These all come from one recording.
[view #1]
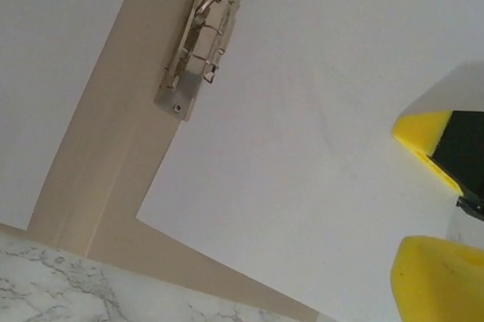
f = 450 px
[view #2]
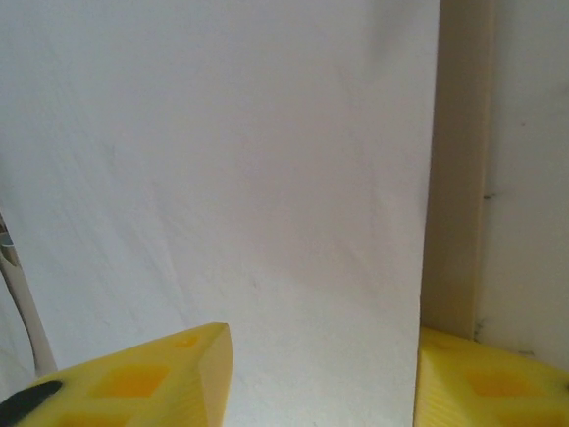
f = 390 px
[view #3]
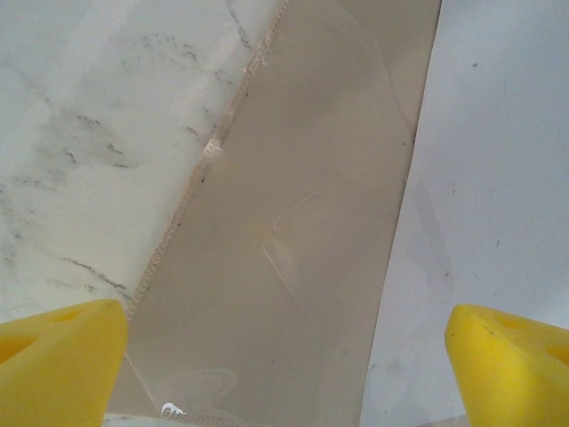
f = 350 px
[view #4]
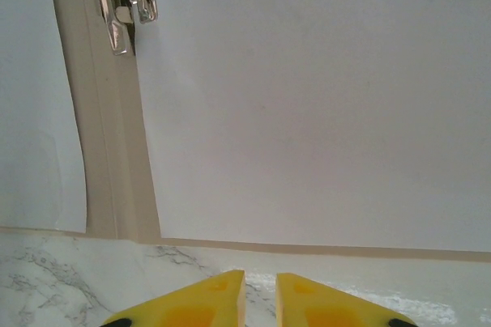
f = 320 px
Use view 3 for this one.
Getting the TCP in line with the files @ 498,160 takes 0.105 metres to the right and 0.010 metres up.
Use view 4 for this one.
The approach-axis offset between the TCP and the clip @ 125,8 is 0.116 metres.
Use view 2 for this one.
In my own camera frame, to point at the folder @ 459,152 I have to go up.
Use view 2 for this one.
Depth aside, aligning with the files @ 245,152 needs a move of 0.018 metres to the left and 0.040 metres up.
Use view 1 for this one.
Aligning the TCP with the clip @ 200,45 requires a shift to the right.
